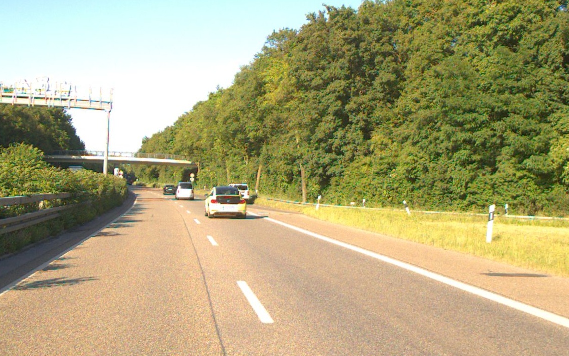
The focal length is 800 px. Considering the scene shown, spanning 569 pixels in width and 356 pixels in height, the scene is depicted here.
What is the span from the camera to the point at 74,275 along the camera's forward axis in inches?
522

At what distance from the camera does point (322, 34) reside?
206ft

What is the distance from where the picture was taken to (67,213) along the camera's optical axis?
26294mm

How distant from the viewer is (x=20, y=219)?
732 inches

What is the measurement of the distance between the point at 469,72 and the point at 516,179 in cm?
665

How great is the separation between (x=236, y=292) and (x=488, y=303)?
11.5ft

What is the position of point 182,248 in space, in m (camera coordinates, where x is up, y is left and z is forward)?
(-1.64, 2.49, 19.60)

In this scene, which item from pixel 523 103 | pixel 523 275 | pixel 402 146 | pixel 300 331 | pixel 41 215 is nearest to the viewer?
pixel 300 331

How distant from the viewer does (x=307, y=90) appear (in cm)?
6478

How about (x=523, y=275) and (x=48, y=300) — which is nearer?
(x=48, y=300)

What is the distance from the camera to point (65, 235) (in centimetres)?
2401

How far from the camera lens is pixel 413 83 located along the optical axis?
183 feet

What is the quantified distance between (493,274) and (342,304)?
17.3 ft

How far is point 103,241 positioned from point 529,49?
30399 millimetres

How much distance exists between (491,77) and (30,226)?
32.0 m

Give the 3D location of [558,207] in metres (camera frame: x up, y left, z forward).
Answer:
(-1.48, -14.53, 43.99)

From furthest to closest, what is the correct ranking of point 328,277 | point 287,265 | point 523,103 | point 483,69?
point 483,69 > point 523,103 > point 287,265 > point 328,277

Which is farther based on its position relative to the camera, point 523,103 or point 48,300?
point 523,103

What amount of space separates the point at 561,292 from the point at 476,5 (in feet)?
127

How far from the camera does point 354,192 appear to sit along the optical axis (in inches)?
2337

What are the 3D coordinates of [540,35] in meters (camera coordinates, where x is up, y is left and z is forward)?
(7.34, -13.79, 44.65)

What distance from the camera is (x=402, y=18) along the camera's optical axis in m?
61.4

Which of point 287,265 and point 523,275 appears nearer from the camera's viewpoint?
point 523,275
